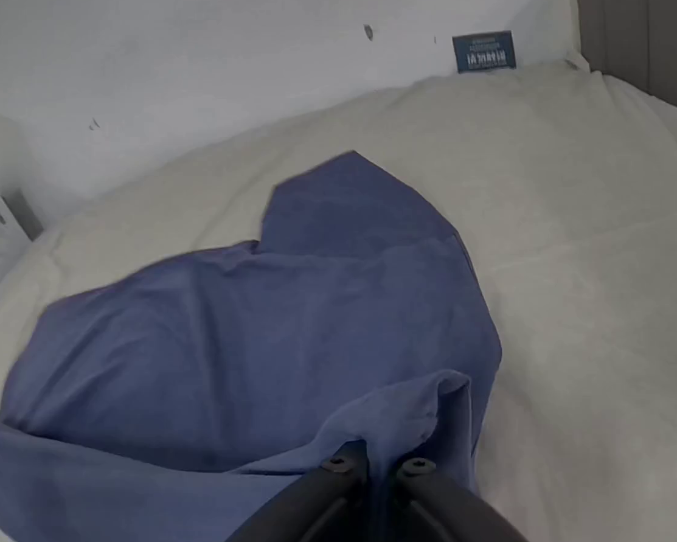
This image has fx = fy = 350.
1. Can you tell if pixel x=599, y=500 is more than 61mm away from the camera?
Yes
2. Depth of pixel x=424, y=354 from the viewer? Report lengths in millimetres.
About 200mm
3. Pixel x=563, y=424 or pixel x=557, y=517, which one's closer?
Pixel x=557, y=517
